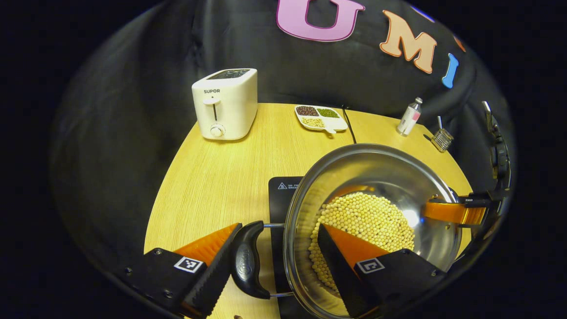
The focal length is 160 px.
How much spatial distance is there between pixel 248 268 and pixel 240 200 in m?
0.17

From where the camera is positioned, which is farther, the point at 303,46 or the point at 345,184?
the point at 303,46

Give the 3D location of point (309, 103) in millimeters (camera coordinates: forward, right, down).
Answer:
(583, 103, -252)

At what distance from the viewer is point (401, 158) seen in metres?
0.17

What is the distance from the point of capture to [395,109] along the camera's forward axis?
556mm

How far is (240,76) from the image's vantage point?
323 mm

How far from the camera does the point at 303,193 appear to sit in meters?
0.12

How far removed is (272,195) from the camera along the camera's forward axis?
0.701 feet

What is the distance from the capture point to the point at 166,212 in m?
0.20

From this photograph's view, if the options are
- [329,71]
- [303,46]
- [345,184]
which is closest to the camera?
[345,184]

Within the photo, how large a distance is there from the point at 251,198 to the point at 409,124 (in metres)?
0.60

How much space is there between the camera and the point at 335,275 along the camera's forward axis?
3.06 inches

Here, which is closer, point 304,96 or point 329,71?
point 329,71

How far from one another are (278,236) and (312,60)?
1.904 ft

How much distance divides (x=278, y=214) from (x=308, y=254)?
7.8 centimetres

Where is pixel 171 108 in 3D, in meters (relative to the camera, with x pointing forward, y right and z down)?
(0.373, -0.348, -0.184)

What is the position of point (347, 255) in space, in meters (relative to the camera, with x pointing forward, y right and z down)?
(0.081, 0.044, 0.074)

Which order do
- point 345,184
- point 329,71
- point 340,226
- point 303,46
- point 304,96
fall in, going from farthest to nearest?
1. point 304,96
2. point 329,71
3. point 303,46
4. point 345,184
5. point 340,226

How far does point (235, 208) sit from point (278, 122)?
0.30 metres

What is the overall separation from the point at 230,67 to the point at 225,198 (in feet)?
1.67

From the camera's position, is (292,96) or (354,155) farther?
(292,96)

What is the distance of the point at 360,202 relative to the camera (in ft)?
0.59

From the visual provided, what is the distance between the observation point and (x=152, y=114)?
293 mm
